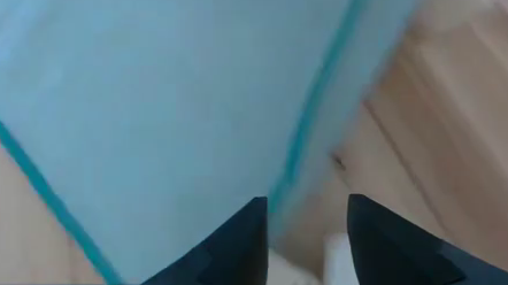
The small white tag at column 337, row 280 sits 0.059 metres from the gripper's fingertips.
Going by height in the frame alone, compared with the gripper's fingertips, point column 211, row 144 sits higher.
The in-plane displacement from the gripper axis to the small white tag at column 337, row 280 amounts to 0.017 metres right and 0.049 metres down.
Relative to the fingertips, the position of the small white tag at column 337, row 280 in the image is lower.
